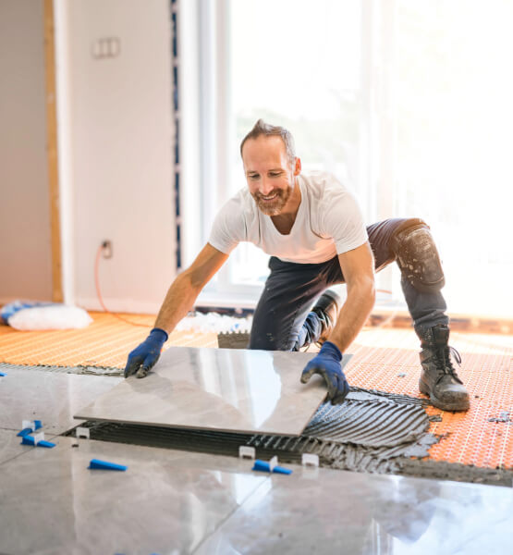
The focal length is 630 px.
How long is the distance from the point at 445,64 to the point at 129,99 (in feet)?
6.35

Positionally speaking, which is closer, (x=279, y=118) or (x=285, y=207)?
(x=285, y=207)

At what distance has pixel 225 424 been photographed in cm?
162

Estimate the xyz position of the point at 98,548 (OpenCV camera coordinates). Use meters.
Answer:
(-0.29, 0.49, 1.15)

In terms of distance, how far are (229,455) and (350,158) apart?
256 cm

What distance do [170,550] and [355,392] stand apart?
1155mm

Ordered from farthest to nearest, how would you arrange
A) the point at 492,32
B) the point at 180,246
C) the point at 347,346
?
the point at 180,246, the point at 492,32, the point at 347,346

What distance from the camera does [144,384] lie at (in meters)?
1.93

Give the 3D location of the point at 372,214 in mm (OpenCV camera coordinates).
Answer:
(687, -373, 3738)

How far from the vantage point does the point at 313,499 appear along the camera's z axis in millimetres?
1335

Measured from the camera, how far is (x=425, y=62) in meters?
3.52

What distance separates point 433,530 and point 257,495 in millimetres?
368

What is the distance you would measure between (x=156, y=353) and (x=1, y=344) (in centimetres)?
152

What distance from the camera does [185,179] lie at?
3973 millimetres

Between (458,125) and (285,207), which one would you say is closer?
(285,207)

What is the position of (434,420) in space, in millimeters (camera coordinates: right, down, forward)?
(529, 423, 1879)

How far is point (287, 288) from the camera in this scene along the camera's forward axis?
241 centimetres

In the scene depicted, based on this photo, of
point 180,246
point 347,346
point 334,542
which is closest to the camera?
point 334,542

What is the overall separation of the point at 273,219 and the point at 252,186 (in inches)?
7.6

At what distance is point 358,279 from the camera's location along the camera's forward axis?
76.2 inches

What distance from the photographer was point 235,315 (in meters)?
3.92

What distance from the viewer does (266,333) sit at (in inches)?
95.2

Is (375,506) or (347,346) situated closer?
(375,506)
